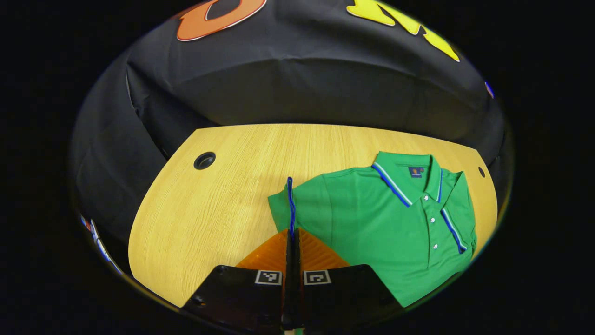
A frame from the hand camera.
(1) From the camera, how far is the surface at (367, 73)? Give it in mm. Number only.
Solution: 218
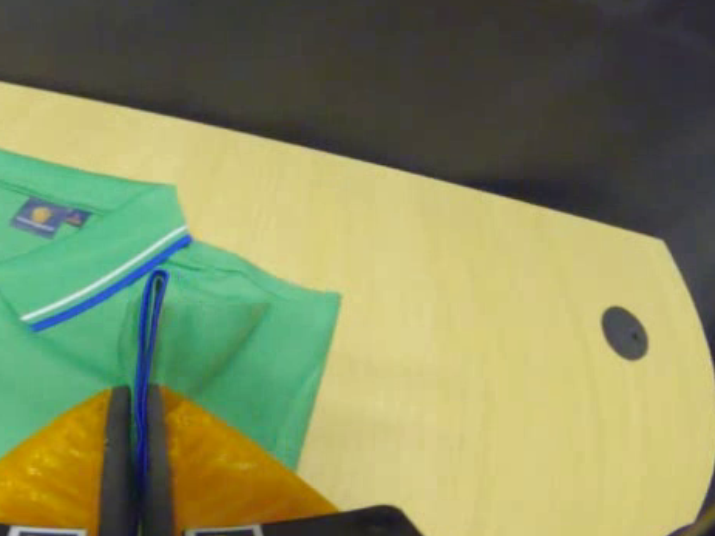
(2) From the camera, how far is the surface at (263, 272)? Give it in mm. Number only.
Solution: 273
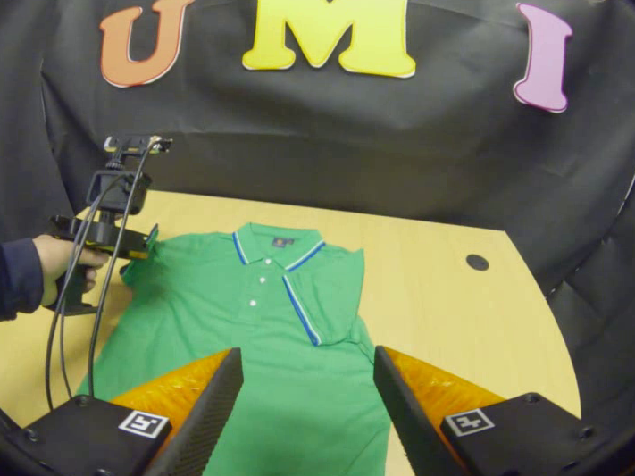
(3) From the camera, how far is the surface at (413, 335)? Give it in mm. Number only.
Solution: 391
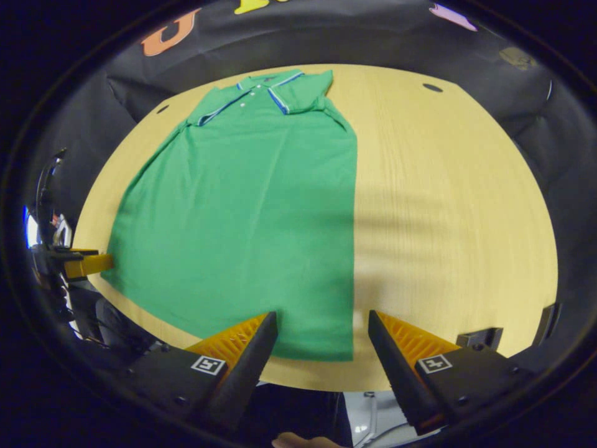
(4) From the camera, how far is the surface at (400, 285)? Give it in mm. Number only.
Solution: 151
